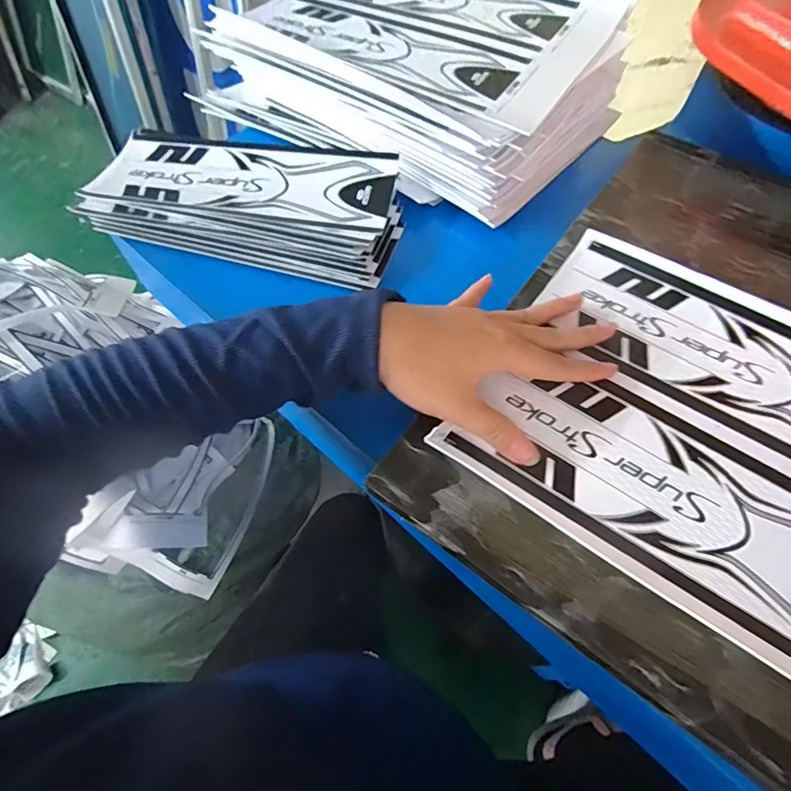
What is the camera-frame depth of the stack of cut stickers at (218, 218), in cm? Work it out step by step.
Edges: (76, 192), (402, 224)
True size across the view ≈ 29.5 cm
Size in the image = sqrt((402 - 76)^2 + (224 - 192)^2) = 328 px
Focal length ≈ 470 px
Depth = focal length * true size / size in the image = 470 * 29.5 / 328 = 42.3 cm
